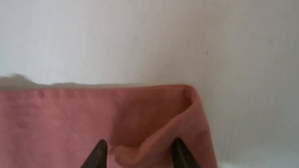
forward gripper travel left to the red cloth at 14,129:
1.6 cm
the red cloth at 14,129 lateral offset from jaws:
left 9.1 cm
